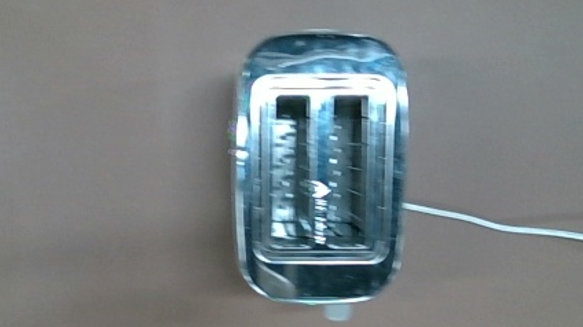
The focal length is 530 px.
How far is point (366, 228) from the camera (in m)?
0.498
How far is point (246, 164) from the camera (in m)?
0.484
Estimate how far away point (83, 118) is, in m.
0.662
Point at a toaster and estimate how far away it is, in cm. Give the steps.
Position in the image: (325, 183)
Edge pixels: (318, 32), (323, 304)
Span in the image = √((323 − 318)² + (304 − 32)²) = 272 px
Physical span ≈ 24.8 cm
Depth = focal length × physical span ÷ span in the image = 530 × 24.8 ÷ 272 = 48.3 cm
